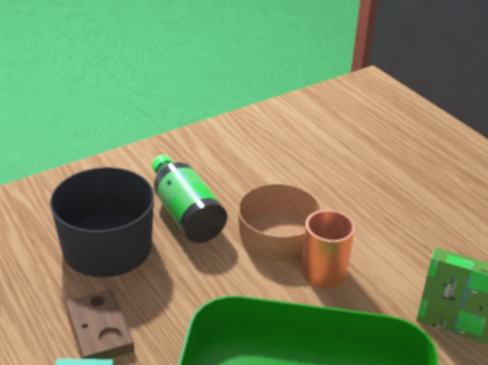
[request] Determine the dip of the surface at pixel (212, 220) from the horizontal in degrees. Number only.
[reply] 90
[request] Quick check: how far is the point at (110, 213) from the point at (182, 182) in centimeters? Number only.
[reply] 11
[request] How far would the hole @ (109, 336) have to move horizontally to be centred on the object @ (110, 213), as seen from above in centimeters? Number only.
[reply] 17
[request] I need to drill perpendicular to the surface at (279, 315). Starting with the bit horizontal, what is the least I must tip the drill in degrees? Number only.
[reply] 0
